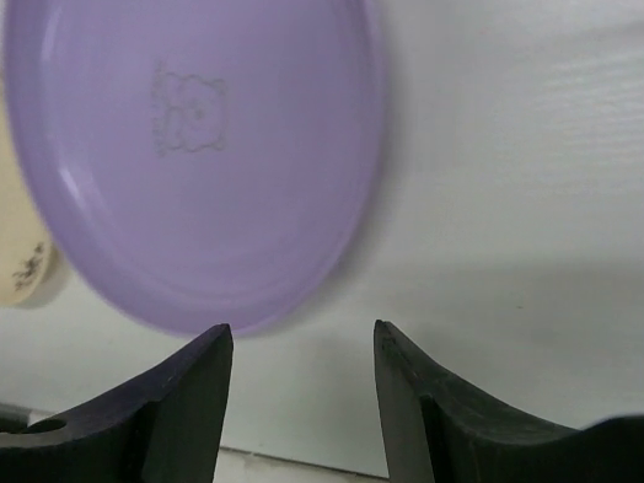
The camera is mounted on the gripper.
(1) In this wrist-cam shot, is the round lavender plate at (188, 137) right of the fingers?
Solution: no
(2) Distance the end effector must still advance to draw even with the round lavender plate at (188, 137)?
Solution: 10.9 cm
